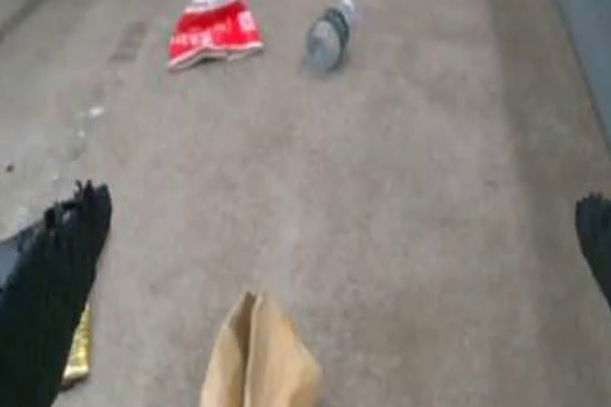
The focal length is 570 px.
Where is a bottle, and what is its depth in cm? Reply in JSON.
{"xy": [328, 40], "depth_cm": 91.3}
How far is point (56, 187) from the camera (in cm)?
77.7
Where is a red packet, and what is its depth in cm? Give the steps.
Position in the image: (215, 28)
Edges: (171, 36), (253, 18)
Apparent size = √((253 - 171)² + (36 - 18)²) = 84 px
Real size ≈ 14.7 cm
Depth = focal length × real size / apparent size = 570 × 14.7 / 84 = 99.8 cm
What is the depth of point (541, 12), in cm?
103.5
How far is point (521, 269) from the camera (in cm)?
61.4
